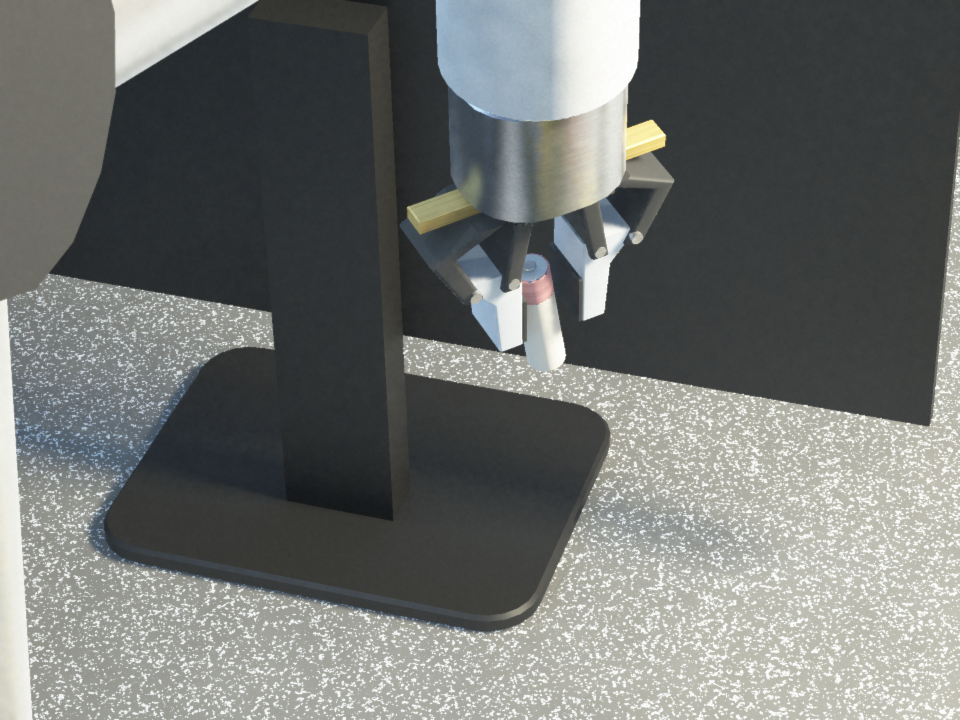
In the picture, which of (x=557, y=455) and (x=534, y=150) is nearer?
(x=534, y=150)

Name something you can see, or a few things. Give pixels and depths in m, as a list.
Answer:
- battery (541,316): 1.014 m

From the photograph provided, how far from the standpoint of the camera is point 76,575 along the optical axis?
1.34m

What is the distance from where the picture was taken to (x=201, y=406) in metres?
1.43

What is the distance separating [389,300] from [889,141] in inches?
9.80

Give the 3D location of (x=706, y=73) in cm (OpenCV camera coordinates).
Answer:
(9.5, -12.1, 117.9)

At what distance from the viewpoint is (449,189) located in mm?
975

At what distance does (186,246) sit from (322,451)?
0.12 m

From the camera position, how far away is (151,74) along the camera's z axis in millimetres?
1270

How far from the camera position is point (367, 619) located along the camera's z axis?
1.31 m

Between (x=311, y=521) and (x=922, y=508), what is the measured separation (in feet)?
0.98

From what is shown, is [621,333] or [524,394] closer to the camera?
[621,333]

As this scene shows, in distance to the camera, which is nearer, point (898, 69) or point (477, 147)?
point (477, 147)

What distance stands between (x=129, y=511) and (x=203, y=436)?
0.215 feet

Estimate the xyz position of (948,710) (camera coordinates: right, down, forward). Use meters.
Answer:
(0.210, 0.157, 1.253)

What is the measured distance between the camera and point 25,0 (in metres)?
0.50

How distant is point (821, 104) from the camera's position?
1.17 m

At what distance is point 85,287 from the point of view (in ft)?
5.02
